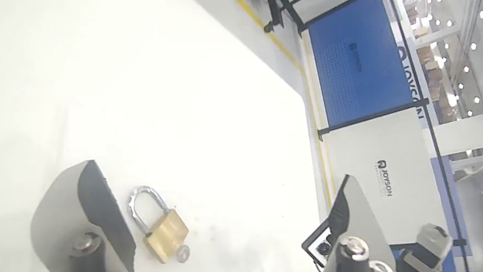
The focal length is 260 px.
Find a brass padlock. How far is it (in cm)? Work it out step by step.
Location: (165, 237)
Opposite edges: (145, 235), (176, 213)
Apparent span = sqrt((176 - 145)**2 + (235 - 213)**2) = 38 px
Physical span ~ 4.0 cm
Depth = focal length * physical span / apparent span = 260 * 4.0 / 38 = 27.4 cm
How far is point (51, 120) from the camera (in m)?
0.203
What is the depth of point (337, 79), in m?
2.978
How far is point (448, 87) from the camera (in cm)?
394.1
